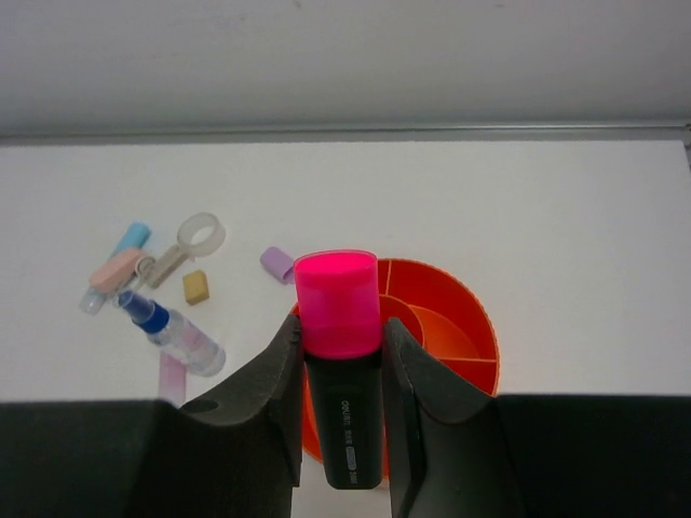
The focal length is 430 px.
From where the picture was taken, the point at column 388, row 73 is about 520 mm away.
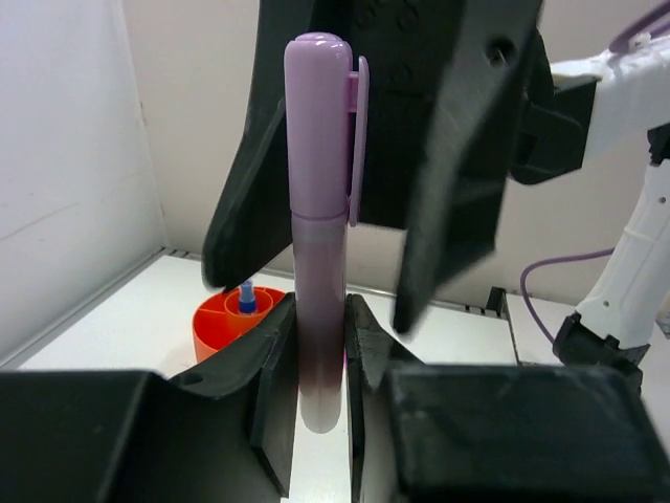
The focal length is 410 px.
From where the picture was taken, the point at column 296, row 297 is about 120 mm away.
